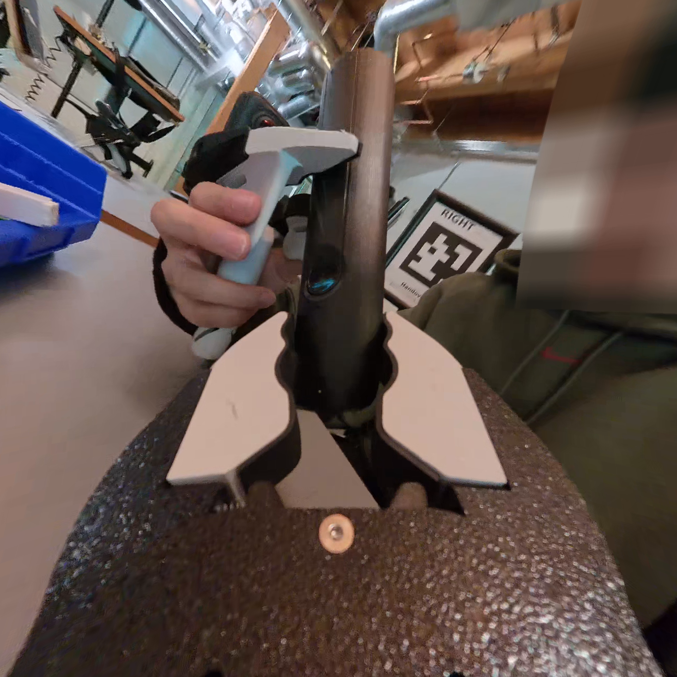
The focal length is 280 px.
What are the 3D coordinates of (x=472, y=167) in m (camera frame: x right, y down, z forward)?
(1.478, -1.882, 3.129)

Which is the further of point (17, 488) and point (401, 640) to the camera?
point (17, 488)

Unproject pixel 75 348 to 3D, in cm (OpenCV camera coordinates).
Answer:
(-19.3, 0.7, 20.9)

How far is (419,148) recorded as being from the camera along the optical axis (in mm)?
3728

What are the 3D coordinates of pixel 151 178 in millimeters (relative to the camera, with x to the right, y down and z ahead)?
(-3294, -2817, 4992)

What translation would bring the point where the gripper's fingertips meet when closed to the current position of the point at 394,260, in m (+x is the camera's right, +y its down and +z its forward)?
(0.158, -0.208, 0.652)

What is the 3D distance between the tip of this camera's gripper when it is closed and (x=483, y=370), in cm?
27.4

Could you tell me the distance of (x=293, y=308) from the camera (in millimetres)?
281

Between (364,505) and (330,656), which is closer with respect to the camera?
(330,656)

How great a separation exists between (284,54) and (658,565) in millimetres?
4397

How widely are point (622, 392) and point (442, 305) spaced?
20.7cm

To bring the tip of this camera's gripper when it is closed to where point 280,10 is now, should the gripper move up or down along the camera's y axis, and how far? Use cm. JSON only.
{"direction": "up", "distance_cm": 315.8}

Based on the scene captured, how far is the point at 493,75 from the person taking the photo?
6.549 ft

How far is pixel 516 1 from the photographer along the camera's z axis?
5.122 feet

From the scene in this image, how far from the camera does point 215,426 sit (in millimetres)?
72

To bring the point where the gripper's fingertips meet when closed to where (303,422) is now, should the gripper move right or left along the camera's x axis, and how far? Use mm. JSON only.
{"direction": "left", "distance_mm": 40}

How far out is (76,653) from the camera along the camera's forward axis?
0.123 feet

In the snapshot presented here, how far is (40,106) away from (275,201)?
18.607 feet

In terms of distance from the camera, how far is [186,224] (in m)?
0.14

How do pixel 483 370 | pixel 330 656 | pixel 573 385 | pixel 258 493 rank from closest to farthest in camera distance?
pixel 330 656 → pixel 258 493 → pixel 573 385 → pixel 483 370

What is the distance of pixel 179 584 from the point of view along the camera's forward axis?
1.70 inches

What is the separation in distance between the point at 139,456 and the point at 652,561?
35.6 cm

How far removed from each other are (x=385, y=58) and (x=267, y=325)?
13.9 centimetres

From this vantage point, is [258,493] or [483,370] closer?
[258,493]

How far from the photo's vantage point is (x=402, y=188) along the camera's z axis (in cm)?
371.3

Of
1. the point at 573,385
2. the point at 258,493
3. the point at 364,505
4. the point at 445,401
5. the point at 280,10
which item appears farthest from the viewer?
the point at 280,10

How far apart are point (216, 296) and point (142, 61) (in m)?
7.45
